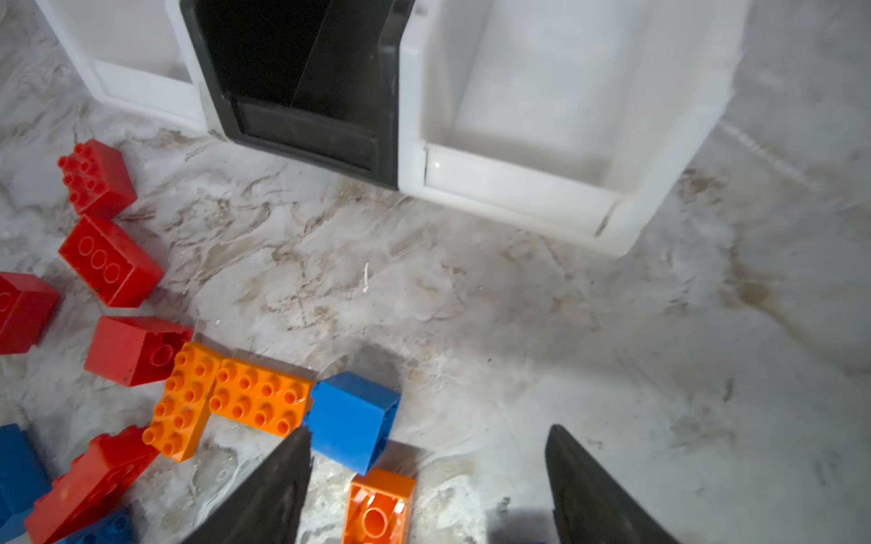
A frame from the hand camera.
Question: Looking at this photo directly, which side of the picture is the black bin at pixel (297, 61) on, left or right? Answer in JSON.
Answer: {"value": "left"}

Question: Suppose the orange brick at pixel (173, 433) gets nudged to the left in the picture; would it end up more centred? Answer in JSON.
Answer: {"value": "no"}

